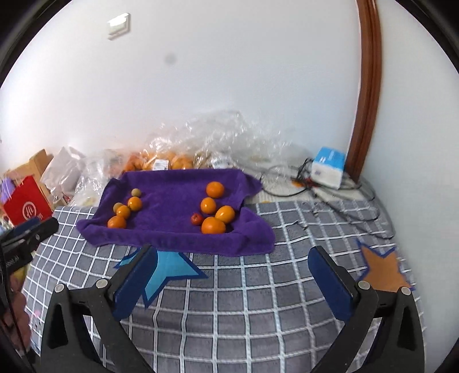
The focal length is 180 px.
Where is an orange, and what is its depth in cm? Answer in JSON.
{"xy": [212, 225], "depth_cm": 28.8}
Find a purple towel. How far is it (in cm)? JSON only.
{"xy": [172, 196], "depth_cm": 40.2}
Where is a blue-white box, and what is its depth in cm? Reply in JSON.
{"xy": [327, 169], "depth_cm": 41.3}
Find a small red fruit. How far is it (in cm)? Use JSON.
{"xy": [196, 218], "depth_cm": 32.4}
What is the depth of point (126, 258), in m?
0.27
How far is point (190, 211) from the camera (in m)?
0.36
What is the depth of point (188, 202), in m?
0.38
